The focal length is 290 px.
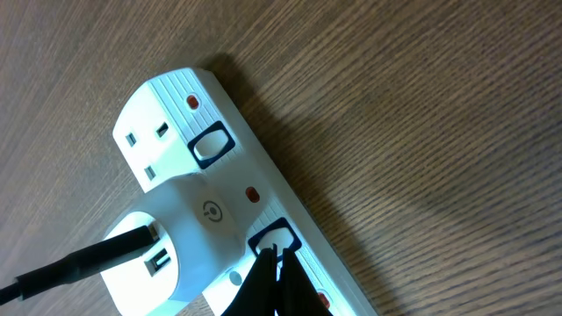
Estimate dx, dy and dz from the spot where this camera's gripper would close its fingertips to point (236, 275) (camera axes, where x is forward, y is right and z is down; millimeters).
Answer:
(42, -20, 22)

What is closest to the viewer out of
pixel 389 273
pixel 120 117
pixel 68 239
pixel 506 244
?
pixel 506 244

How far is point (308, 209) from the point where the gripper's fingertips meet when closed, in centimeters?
4.8

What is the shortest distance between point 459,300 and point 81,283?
27.9 cm

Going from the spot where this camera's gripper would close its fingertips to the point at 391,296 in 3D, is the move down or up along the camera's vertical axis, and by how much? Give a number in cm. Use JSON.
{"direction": "down", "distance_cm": 2.7}

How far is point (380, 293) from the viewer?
0.420ft

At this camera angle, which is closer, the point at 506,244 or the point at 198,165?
the point at 506,244

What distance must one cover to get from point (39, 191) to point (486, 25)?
1.120 feet

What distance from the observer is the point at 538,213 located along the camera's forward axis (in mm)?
100

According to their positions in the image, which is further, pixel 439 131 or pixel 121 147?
pixel 121 147

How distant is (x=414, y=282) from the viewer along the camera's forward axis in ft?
0.40

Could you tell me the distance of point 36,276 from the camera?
79 millimetres

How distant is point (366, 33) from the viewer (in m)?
0.12

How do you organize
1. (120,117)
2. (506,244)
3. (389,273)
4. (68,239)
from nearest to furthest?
1. (506,244)
2. (389,273)
3. (120,117)
4. (68,239)

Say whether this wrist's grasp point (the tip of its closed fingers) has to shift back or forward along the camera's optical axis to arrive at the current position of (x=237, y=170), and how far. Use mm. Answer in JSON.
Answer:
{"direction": "forward", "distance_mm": 36}

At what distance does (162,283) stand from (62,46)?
210 millimetres

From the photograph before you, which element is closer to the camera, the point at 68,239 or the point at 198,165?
the point at 198,165

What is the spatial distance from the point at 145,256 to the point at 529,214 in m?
0.14

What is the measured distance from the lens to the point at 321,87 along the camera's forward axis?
13.0 centimetres

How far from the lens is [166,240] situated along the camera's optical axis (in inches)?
4.02

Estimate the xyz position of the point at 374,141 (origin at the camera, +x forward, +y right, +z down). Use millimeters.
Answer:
(122, 41, -7)

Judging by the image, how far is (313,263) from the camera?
12.2 centimetres

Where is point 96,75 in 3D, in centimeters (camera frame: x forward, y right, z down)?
(20.2, -13.0, -5.8)

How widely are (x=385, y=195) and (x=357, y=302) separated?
4.8 centimetres

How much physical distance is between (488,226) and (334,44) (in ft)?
0.32

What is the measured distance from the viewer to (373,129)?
0.12 m

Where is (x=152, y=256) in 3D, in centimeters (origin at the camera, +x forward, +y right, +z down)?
(10.8, -4.8, 3.8)
